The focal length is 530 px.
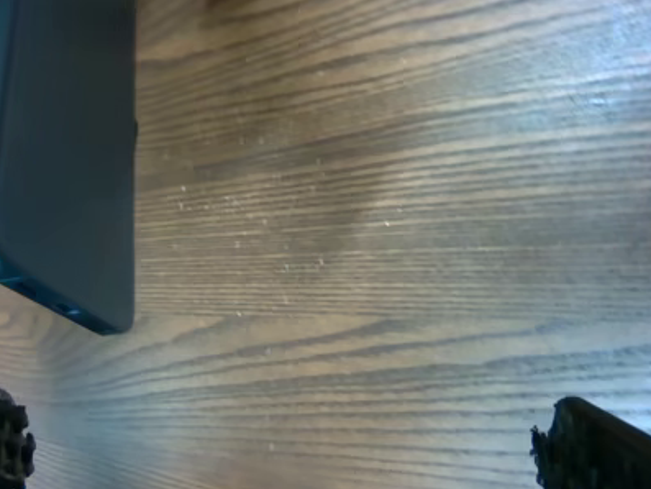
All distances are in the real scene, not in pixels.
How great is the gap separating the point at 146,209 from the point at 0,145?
0.236m

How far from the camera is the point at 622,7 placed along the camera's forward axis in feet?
0.608

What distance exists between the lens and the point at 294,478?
31.9 centimetres

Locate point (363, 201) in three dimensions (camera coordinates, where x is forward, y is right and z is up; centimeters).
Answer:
(25.3, 1.7, 2.1)

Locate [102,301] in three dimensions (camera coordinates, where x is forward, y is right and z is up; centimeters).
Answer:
(13.9, -6.0, -1.5)

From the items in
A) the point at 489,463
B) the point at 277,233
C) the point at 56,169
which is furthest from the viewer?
the point at 277,233

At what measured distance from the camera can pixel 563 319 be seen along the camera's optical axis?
220 millimetres

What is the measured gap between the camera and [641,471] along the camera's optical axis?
7.4 cm

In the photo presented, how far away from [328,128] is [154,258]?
15.4cm

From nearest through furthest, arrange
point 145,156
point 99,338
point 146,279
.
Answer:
1. point 145,156
2. point 146,279
3. point 99,338

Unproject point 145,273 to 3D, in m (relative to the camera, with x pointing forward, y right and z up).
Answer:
(0.346, -0.120, -0.019)

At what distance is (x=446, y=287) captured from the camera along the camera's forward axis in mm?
242

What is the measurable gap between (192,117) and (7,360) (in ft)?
1.109

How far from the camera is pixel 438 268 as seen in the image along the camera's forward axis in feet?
0.793

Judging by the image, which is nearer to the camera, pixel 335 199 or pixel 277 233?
pixel 335 199

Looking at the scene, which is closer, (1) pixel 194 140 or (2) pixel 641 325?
(2) pixel 641 325

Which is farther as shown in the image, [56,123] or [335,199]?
[335,199]

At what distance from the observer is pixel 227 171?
11.44 inches

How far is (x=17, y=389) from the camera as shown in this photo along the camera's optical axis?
0.478 m

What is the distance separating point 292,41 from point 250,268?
0.403ft

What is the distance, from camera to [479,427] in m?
0.250

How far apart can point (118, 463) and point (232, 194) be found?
26.1 cm

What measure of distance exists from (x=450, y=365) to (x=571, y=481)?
0.528 feet
